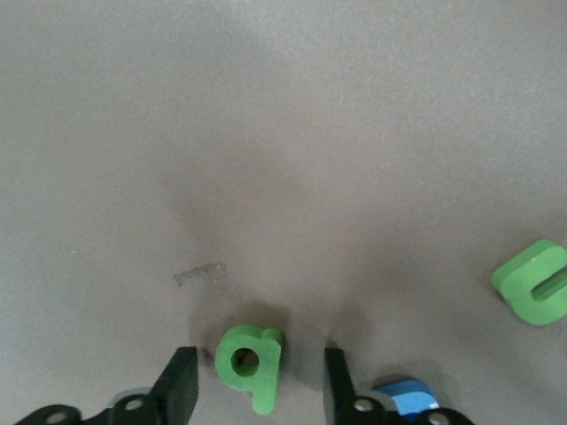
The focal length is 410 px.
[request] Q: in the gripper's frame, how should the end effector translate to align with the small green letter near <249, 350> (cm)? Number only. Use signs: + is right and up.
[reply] [-0.3, 1.7]
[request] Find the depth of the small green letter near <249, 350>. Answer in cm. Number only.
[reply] 15.6
